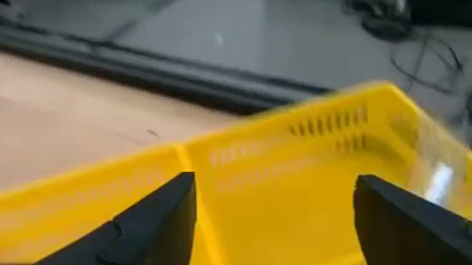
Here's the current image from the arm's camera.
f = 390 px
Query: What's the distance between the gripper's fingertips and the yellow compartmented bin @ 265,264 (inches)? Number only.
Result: 5.8
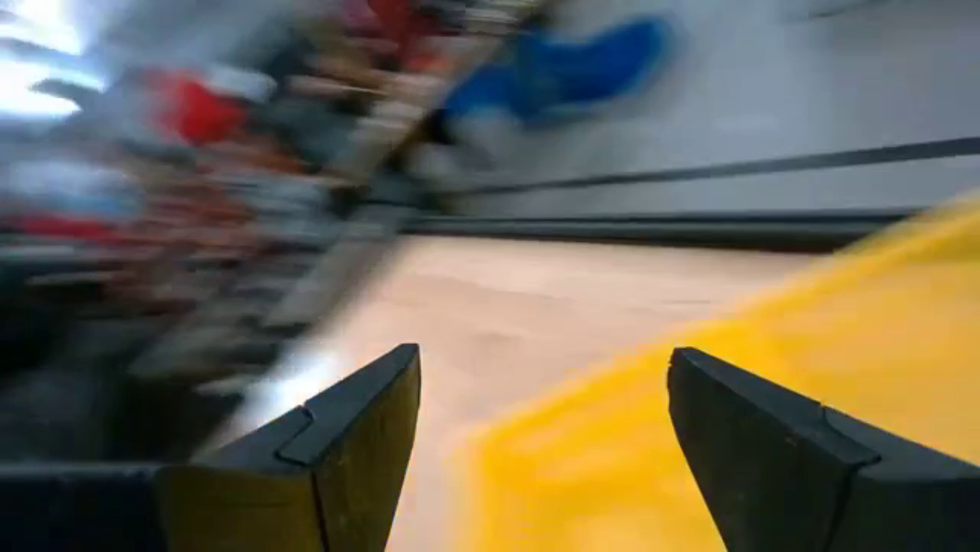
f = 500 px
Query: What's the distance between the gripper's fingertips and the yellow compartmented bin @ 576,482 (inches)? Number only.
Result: 8.2
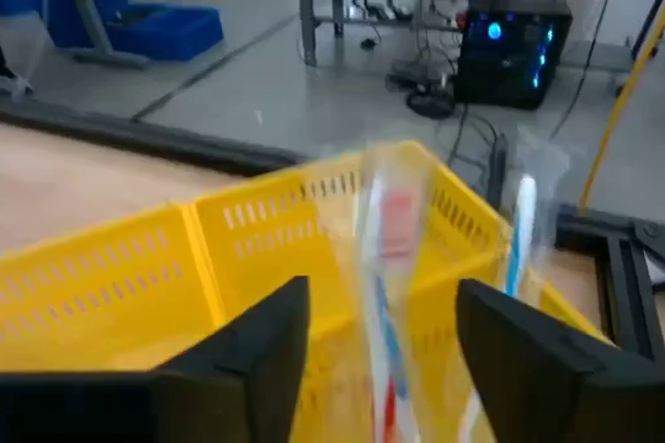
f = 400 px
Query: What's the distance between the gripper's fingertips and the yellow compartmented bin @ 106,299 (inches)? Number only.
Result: 8.0
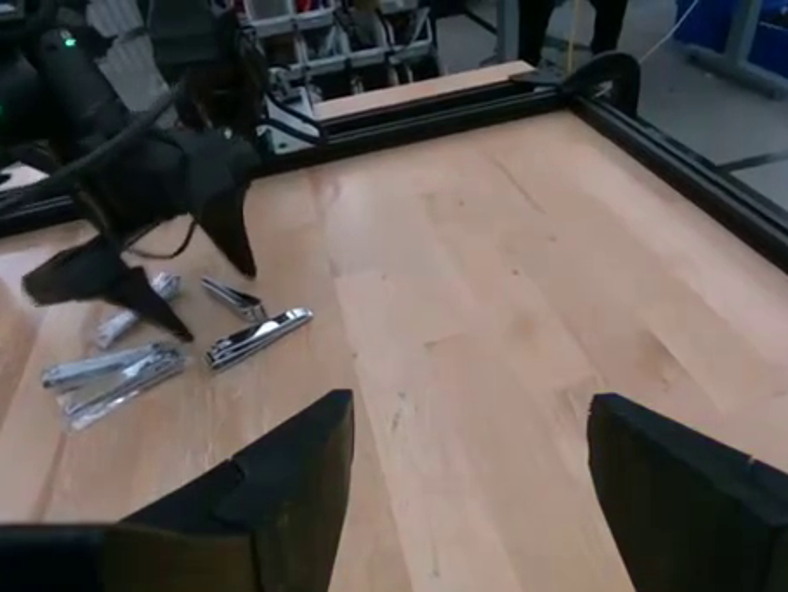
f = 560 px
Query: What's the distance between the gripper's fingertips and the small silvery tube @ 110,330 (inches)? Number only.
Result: 15.6
